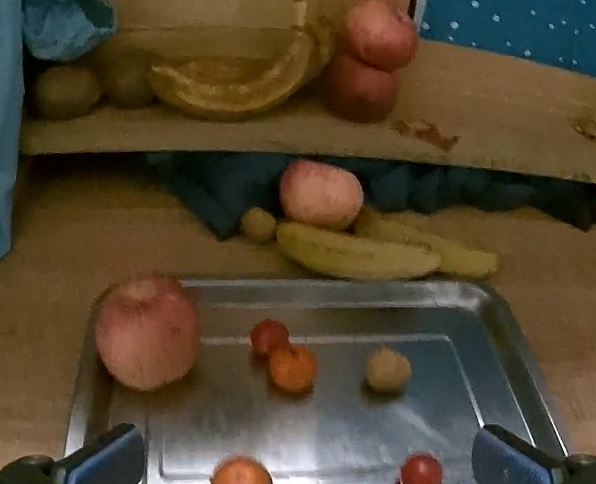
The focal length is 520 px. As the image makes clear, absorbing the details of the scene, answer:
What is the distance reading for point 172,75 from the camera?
41.0cm

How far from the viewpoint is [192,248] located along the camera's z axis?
0.406m

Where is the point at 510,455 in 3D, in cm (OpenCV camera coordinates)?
(4.9, 4.8, 10.3)

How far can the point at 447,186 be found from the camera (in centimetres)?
46.3

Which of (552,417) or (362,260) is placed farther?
(362,260)

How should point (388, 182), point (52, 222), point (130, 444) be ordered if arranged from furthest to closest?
1. point (388, 182)
2. point (52, 222)
3. point (130, 444)

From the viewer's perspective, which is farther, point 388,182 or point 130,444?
point 388,182

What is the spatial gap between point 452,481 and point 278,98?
327mm

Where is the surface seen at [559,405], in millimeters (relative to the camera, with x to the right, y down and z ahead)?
(186, 111, 313)

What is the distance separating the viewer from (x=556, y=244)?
463 mm

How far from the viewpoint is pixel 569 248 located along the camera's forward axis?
1.517 ft

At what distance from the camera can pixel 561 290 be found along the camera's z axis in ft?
1.350

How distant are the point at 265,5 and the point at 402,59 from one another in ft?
0.481

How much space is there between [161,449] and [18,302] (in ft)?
0.553

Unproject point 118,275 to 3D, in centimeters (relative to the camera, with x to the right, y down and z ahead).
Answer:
(-13.8, 2.3, 37.3)

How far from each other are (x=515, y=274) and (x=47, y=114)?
444mm

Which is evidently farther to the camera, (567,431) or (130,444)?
(567,431)

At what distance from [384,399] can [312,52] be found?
0.294m

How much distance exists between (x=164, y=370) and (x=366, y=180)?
0.261m

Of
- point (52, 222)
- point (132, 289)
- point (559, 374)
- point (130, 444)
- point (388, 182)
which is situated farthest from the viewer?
point (388, 182)

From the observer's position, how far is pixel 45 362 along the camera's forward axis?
11.91 inches

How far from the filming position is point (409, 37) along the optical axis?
407 millimetres

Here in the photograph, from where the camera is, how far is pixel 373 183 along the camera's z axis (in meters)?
0.458
